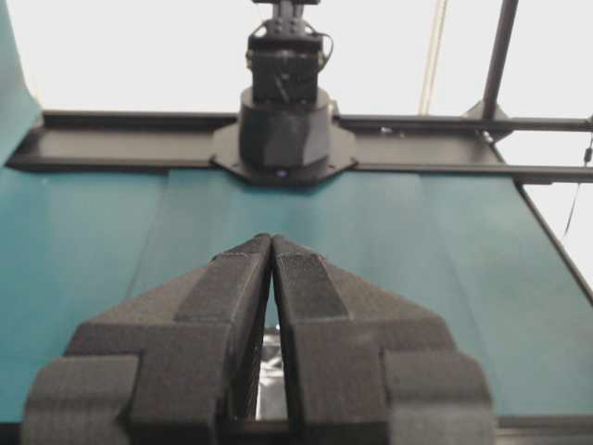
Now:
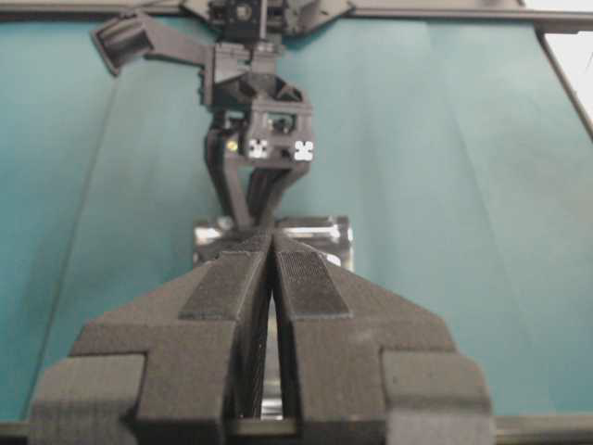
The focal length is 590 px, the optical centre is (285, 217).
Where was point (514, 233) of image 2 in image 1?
[501, 340]
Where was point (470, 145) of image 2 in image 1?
[459, 270]
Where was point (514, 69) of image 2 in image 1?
[497, 211]
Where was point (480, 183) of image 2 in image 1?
[469, 300]
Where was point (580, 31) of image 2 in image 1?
[554, 183]
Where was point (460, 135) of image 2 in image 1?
[450, 262]
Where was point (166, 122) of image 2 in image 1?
[196, 249]
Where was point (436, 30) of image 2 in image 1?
[428, 181]
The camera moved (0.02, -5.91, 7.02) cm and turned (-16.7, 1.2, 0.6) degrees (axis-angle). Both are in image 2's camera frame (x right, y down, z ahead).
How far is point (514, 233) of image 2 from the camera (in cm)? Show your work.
Match in image 1: (501, 340)
Lens distortion: small
With the camera's turn undone = (501, 340) rotated by (16.7, -1.2, -0.6) degrees = (484, 164)
Parallax in y = 164 - 233 = -69 px
Pixels from centre = 164 - 217 = -53 px
Depth = (focal length * move down - pixels from centre * move ahead) / parallax = (590 * (-5.91) - (-53) * 7.02) / (-69) = (-3486.9 - (-372.06)) / (-69) = -3114.84 / (-69) = 45.1 cm
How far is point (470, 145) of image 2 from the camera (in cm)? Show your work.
Match in image 1: (459, 270)
Lens distortion: small
With the camera's turn undone = (459, 270) rotated by (16.7, -1.2, -0.6) degrees = (448, 95)
Parallax in y = 95 - 145 = -50 px
Pixels from centre = 95 - 217 = -122 px
Depth = (focal length * move down - pixels from centre * move ahead) / parallax = (590 * (-5.91) - (-122) * 7.02) / (-50) = (-3486.9 - (-856.44)) / (-50) = -2630.46 / (-50) = 52.6 cm
